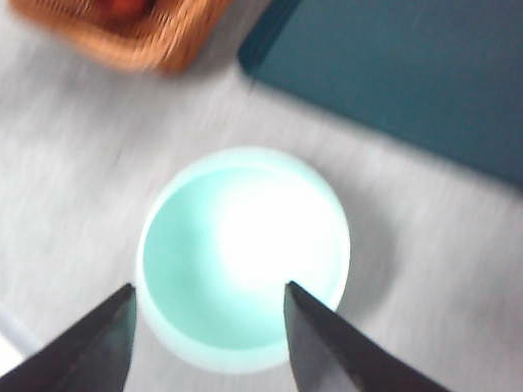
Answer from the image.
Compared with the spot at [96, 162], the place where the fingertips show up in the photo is lower.
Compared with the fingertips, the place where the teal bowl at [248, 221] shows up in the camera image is higher.
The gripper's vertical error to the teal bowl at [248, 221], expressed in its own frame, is 0.064 m down.
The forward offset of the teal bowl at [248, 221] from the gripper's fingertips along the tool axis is 0.181 m.
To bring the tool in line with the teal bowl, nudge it right.
